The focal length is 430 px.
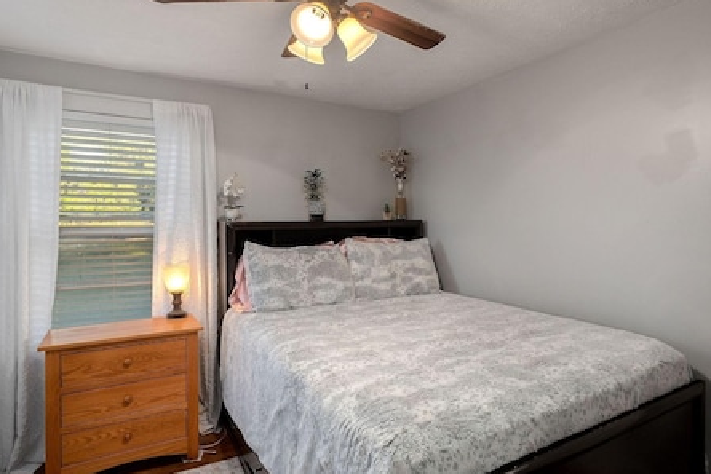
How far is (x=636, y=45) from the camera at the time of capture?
2.06 metres

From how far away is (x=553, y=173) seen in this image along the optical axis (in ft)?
8.22

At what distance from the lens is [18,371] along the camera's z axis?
2.62 metres

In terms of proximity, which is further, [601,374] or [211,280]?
[211,280]

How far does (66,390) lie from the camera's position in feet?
7.58

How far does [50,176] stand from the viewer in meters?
2.76

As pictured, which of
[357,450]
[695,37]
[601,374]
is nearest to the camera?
[357,450]

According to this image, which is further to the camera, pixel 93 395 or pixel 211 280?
pixel 211 280

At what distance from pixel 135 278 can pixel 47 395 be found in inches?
35.9

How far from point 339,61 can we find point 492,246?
1591mm

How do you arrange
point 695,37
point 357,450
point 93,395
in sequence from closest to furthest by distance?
point 357,450 < point 695,37 < point 93,395

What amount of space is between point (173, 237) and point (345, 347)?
1.71m

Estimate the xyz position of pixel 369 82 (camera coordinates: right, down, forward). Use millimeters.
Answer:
(126, -1093, 3105)

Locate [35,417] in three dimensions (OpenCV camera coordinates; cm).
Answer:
(-182, 105, 266)

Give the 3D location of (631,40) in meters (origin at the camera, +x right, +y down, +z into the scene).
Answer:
(1.43, -1.01, 2.09)

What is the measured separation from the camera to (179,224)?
119 inches

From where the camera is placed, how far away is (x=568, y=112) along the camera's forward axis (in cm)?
242

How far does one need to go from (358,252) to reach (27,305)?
195 cm

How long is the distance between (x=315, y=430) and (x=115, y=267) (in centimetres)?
221

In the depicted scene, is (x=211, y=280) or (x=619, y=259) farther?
(x=211, y=280)

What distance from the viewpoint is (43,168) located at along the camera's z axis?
275cm

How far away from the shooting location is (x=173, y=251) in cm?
300

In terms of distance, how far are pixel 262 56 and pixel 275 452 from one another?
7.12 feet
